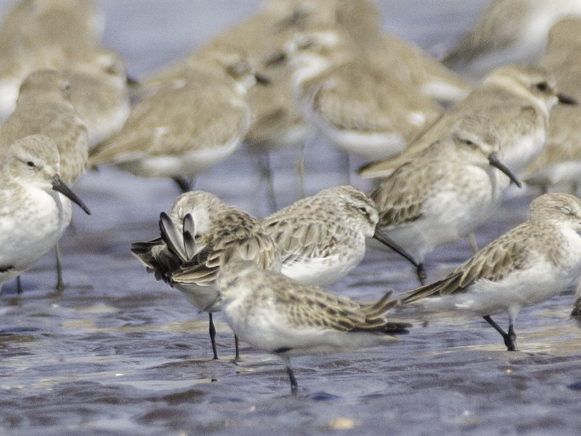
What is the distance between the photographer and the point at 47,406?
6489 millimetres

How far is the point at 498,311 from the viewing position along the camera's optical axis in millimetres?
7421

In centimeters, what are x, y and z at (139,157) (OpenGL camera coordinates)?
(-134, 53, -1129)

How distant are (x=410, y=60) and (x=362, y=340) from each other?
25.7ft

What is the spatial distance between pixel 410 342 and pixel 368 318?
165 centimetres

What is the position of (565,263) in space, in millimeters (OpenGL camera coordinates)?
(1530, -251, -7120)

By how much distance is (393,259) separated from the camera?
34.8ft

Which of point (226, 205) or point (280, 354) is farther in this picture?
point (226, 205)

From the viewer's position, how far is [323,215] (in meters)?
8.06

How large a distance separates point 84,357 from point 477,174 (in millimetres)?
3053

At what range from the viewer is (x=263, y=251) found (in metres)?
7.26

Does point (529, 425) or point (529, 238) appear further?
point (529, 238)

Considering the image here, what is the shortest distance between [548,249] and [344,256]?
138cm

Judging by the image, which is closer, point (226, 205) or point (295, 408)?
point (295, 408)

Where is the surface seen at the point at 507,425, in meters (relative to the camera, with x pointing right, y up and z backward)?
(1.01, -0.97, -5.95)

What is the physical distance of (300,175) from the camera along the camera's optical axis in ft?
44.4

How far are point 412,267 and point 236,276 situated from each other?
4.16m

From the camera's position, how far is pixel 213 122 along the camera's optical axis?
11.6 meters

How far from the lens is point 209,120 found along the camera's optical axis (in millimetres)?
11626

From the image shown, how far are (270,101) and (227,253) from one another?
6.72m

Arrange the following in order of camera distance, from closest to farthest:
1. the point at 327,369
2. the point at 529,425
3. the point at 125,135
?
the point at 529,425, the point at 327,369, the point at 125,135

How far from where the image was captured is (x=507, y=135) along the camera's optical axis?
10.0 metres

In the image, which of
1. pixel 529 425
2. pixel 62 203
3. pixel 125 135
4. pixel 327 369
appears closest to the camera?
pixel 529 425
